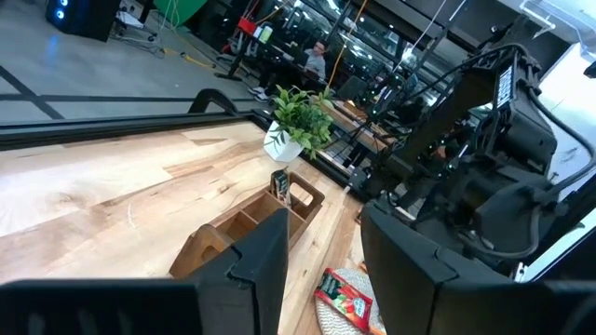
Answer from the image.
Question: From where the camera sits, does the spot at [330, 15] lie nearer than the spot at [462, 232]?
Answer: No.

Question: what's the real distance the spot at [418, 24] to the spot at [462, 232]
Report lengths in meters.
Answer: 3.96m.

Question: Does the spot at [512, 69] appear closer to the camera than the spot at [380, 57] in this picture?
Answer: Yes.

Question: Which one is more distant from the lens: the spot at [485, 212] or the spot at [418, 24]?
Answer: The spot at [418, 24].

